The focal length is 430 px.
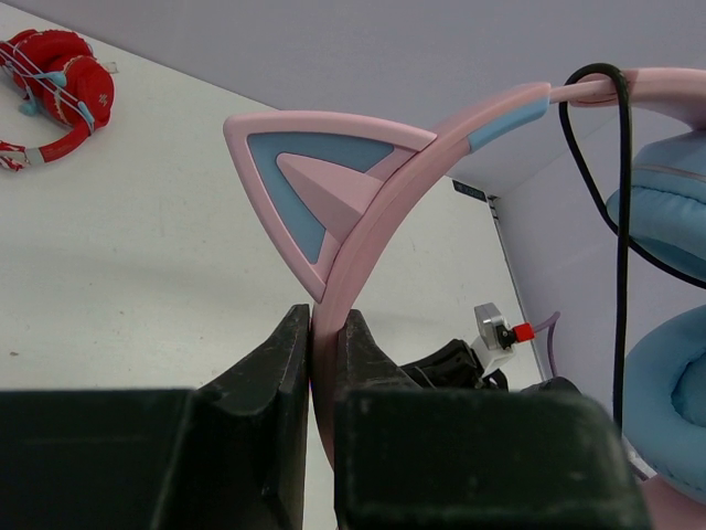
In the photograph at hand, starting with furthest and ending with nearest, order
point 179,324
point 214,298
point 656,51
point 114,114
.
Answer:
point 656,51, point 114,114, point 214,298, point 179,324

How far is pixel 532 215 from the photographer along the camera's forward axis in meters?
1.02

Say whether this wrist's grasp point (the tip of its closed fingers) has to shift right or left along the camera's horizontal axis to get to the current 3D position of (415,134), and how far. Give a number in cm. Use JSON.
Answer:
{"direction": "right", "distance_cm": 2.3}

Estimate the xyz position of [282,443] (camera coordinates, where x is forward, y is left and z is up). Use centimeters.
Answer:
(6.9, 1.0, -2.8)

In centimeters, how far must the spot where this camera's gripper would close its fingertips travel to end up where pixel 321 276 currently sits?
3.6

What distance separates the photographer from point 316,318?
0.395 feet

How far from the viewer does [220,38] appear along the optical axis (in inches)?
26.40

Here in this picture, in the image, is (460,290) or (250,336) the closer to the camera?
(250,336)

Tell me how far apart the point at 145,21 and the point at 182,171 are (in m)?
0.23

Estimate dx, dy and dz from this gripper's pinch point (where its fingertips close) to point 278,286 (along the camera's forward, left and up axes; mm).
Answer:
(478, 90, -8)

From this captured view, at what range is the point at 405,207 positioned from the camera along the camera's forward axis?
0.370 feet

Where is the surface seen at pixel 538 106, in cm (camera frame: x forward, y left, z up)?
(10.4, -4.7, 3.9)

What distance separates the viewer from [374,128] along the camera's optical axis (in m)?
0.10

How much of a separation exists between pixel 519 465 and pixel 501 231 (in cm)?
112.8

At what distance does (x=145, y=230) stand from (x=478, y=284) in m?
0.63

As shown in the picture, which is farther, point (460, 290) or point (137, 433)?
point (460, 290)

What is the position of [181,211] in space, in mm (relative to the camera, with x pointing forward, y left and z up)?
(598, 226, 80)

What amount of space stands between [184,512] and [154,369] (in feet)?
1.64

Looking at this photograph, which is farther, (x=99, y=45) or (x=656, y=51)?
(x=656, y=51)

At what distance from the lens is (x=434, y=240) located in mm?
872

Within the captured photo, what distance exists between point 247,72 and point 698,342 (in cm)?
73.5

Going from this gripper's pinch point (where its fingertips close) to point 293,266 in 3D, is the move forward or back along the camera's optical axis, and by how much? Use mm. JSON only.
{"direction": "back", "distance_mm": 34}

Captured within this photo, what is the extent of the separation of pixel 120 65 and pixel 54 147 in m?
0.23

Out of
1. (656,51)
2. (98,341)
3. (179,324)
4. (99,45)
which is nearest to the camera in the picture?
(98,341)

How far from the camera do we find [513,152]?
969 millimetres

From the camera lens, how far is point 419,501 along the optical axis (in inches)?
1.12

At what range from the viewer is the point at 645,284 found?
31.01 inches
